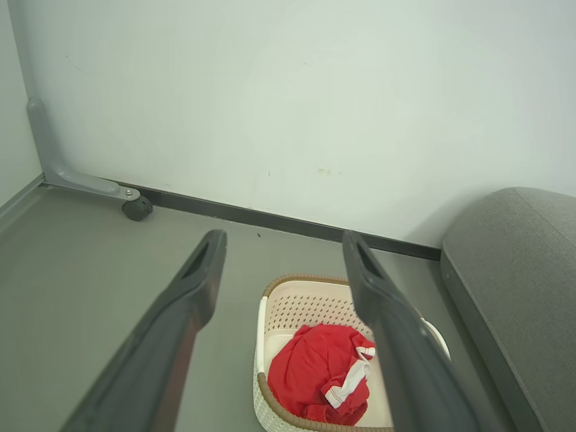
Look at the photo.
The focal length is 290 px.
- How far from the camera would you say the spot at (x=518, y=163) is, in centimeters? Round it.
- 69 centimeters.
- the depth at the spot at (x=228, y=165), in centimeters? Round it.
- 69 centimeters.
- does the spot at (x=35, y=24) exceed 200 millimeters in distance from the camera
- Yes.
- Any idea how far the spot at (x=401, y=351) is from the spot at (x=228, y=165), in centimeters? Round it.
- 66 centimeters.
